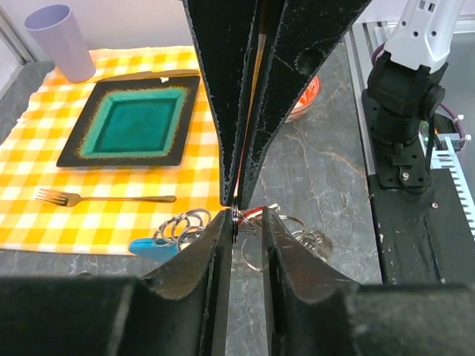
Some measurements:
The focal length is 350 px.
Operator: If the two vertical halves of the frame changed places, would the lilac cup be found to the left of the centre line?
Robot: no
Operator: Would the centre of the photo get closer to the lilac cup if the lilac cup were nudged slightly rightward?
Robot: yes
